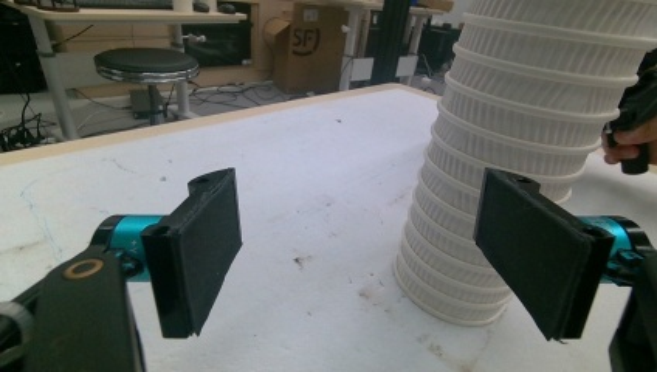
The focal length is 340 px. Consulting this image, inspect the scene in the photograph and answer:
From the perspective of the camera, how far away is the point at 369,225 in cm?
28.1

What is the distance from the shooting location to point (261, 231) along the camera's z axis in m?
0.259

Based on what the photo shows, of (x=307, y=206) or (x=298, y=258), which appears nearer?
(x=298, y=258)

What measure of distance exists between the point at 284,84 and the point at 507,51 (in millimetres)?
2727

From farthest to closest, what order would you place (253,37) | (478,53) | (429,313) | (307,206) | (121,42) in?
1. (253,37)
2. (121,42)
3. (307,206)
4. (429,313)
5. (478,53)

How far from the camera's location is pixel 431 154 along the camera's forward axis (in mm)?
188

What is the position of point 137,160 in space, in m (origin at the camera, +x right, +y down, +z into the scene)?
(-0.187, -0.025, 0.327)

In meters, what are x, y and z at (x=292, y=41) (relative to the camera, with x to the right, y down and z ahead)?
(-0.276, -1.091, 2.523)

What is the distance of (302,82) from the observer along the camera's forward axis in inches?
107.42

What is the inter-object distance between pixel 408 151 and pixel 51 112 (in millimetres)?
2103

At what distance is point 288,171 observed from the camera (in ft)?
1.128

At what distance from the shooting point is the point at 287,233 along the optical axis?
26.1 centimetres

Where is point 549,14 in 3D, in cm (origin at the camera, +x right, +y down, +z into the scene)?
(8.4, -6.5, 12.7)

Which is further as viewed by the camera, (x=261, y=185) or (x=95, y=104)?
(x=95, y=104)

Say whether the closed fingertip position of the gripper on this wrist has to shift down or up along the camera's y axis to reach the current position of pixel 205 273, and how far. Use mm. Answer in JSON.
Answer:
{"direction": "down", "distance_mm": 18}

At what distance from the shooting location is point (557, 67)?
0.132 metres

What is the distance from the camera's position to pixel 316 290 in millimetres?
216

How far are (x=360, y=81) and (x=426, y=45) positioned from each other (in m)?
1.645

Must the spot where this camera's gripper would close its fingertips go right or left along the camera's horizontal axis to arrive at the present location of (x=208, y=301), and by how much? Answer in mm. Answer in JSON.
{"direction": "left", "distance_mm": 38}

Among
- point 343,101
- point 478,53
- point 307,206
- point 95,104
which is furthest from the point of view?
point 95,104

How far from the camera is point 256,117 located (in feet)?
1.516

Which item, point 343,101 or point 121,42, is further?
point 121,42

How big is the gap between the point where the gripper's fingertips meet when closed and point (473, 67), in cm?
9.1

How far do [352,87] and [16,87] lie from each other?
6.481 ft

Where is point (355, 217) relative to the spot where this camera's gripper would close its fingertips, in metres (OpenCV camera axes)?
(0.013, 0.025, 0.177)

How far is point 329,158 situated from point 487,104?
0.239 metres

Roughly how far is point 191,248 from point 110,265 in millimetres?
15
